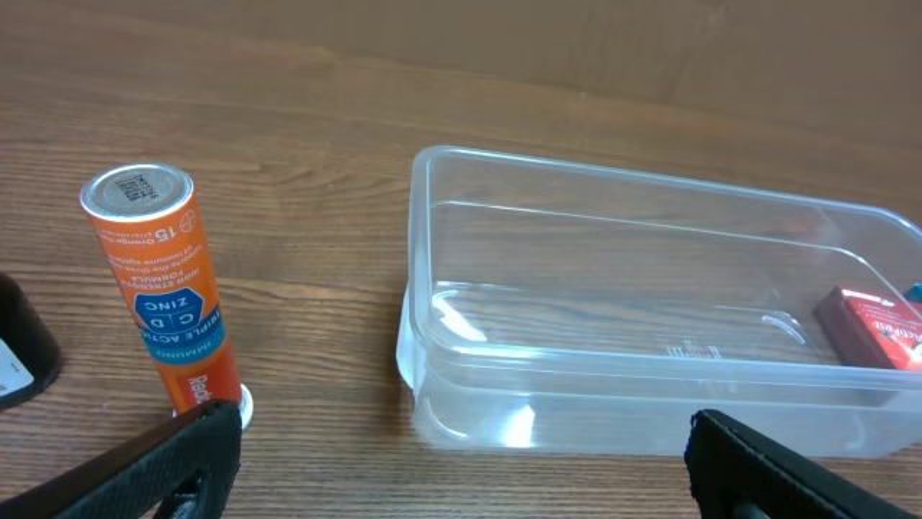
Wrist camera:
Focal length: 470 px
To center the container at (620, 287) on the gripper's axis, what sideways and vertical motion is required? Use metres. 0.108 to the right, then 0.086 down
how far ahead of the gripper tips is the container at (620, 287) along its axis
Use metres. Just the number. 0.212
